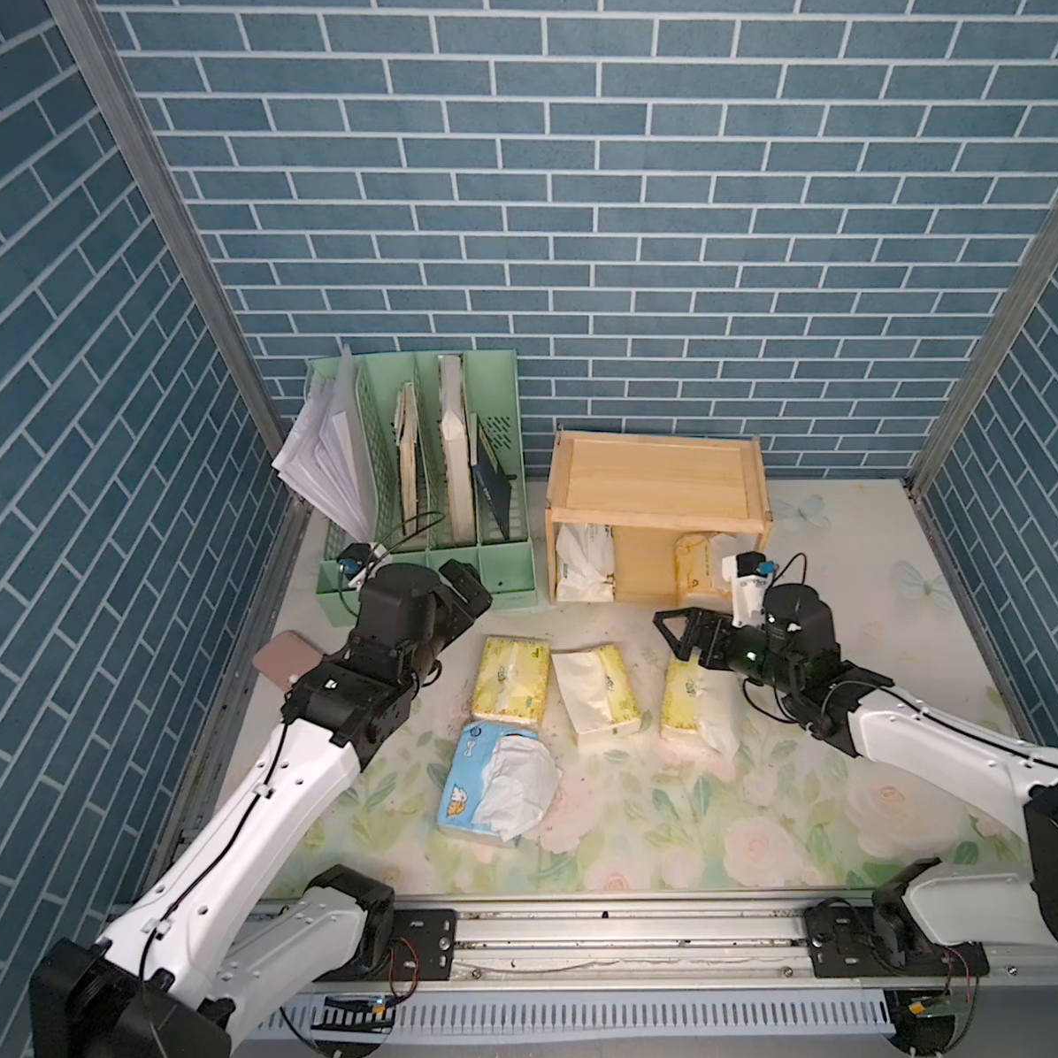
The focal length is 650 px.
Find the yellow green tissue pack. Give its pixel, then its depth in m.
(509, 683), 0.919 m
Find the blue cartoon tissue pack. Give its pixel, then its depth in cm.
(500, 782), 81.1 cm
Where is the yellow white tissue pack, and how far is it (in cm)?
(598, 694), 91.0 cm
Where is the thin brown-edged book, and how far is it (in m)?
(408, 410), 1.031 m
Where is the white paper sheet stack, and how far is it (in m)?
(330, 454), 0.903 m
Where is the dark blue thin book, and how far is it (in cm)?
(494, 487), 104.4 cm
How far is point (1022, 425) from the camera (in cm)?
99.4
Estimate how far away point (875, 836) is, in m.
0.841
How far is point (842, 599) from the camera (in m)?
1.073
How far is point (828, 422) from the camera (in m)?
1.178
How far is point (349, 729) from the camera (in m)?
0.510
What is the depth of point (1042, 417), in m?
0.946
